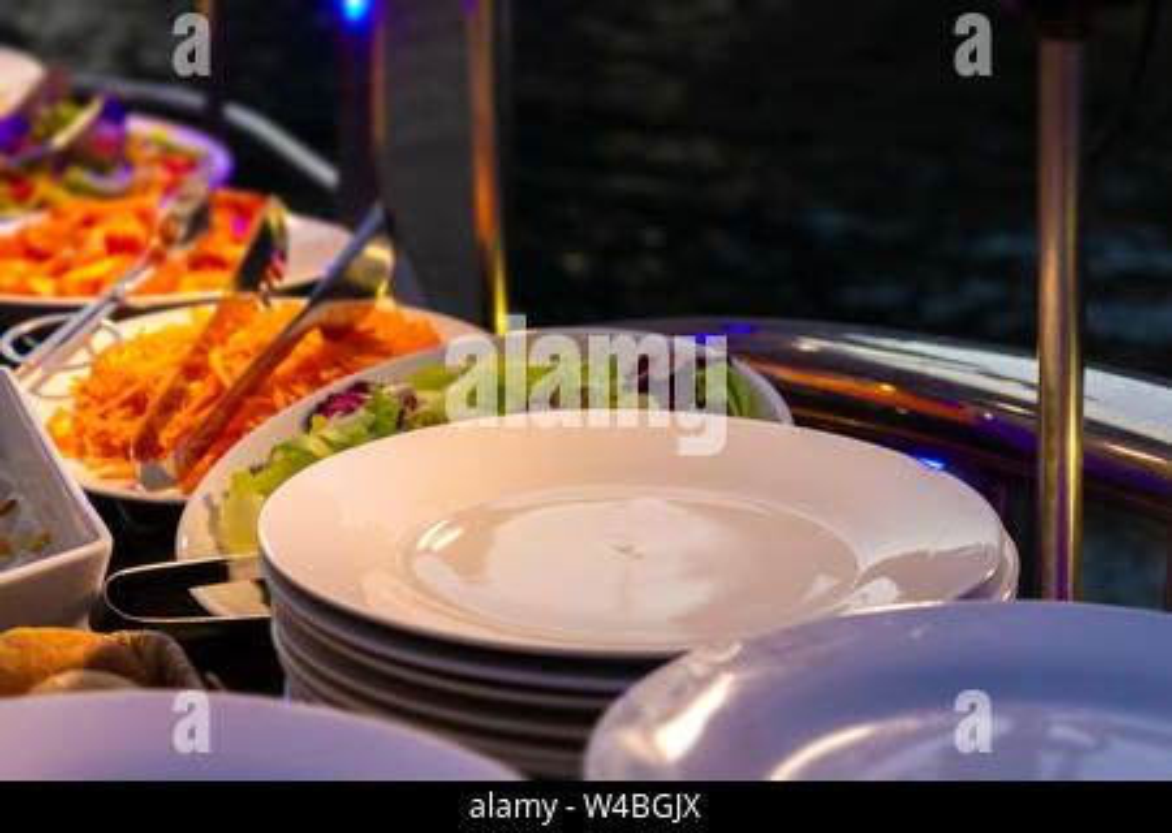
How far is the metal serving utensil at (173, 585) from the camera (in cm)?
125.7
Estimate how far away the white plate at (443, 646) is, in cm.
109.0
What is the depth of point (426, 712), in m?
1.099
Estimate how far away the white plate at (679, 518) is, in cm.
122.2
